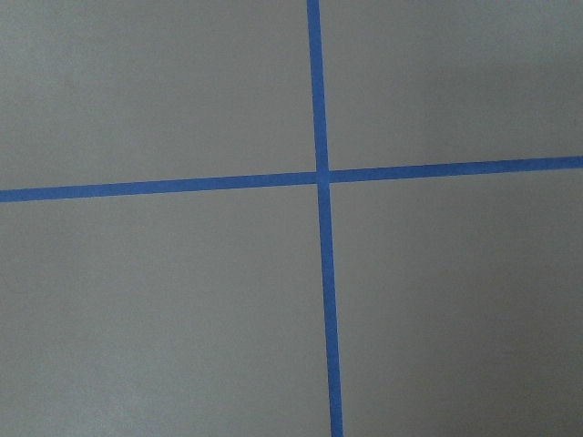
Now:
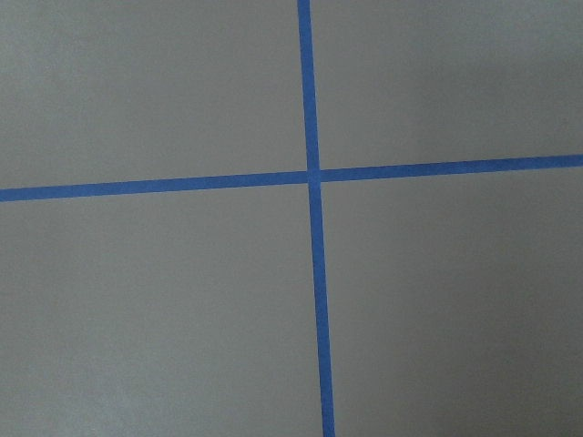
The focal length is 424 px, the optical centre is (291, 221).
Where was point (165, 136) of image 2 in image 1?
[175, 137]
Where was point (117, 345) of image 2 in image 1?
[128, 343]
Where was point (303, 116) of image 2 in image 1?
[312, 117]
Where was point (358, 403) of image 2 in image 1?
[366, 403]
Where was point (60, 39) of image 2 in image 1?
[73, 42]
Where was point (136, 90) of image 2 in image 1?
[147, 92]
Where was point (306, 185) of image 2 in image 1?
[315, 186]
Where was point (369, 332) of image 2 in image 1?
[377, 332]
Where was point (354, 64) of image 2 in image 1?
[363, 65]
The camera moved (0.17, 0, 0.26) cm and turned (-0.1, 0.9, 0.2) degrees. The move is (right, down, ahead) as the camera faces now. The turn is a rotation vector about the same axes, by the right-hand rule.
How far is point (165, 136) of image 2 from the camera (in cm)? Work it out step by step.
Same point in image 1: (175, 137)
Lens distortion: small
Without the rotation = (175, 137) rotated by (0.1, -0.9, -0.2) degrees = (167, 136)
Disparity in x = 167 − 165 = 2 px, too small to triangulate
Depth by eye ≈ 34.2 cm
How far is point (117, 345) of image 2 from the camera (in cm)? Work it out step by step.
Same point in image 1: (128, 343)
Lens distortion: small
Without the rotation = (128, 343) rotated by (0.1, -0.9, -0.2) degrees = (121, 344)
Disparity in x = 121 − 117 = 4 px, too small to triangulate
Depth by eye ≈ 34.9 cm
